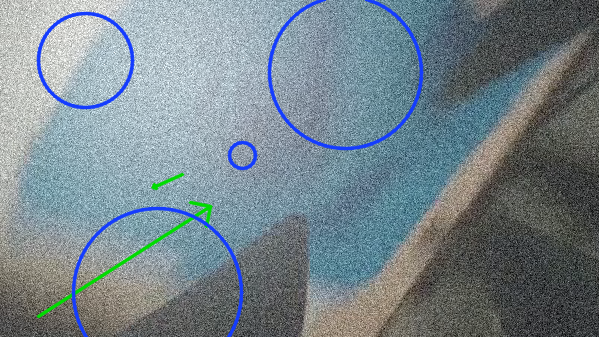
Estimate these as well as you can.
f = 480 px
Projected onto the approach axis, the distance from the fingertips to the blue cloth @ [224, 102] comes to 6.9 inches.
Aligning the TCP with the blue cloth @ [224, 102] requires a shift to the left.
